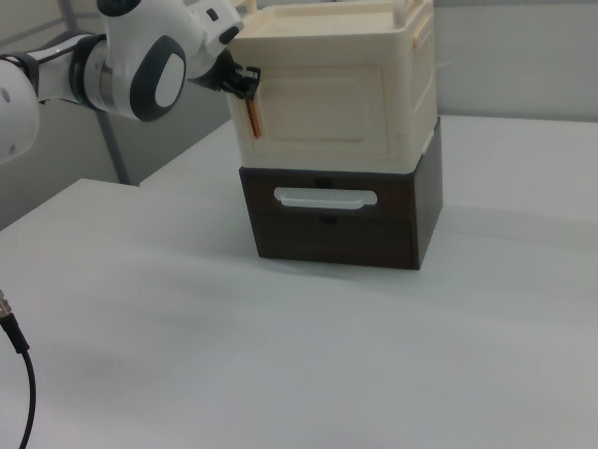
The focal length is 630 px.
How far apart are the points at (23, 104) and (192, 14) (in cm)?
32.2
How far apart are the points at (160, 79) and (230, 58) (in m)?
0.20
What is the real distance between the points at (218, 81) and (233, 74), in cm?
3.3
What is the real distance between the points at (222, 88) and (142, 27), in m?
0.27
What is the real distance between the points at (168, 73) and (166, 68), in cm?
0.9
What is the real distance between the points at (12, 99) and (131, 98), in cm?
19.9
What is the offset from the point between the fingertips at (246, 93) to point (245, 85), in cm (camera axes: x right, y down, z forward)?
0.6, 0.0, -5.7
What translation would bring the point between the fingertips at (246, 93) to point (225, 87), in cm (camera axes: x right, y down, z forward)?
-2.9, 0.4, -5.9
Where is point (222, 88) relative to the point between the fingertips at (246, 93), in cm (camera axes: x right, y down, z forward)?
-3.3, 0.8, -6.7
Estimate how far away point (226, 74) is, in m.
0.97
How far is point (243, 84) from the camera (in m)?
1.06
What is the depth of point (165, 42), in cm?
81.0
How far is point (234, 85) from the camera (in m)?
1.03
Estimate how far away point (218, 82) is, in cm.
97.5
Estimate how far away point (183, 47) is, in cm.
85.2
